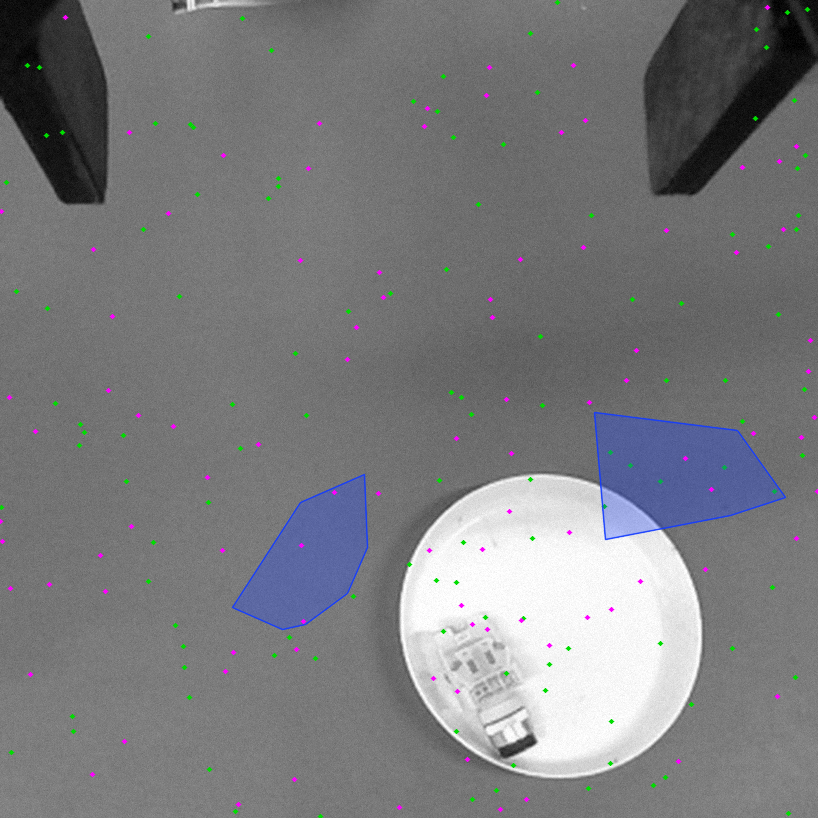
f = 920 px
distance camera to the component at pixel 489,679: 53.4 centimetres
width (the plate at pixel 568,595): 18.5 centimetres
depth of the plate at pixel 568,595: 57.6 centimetres
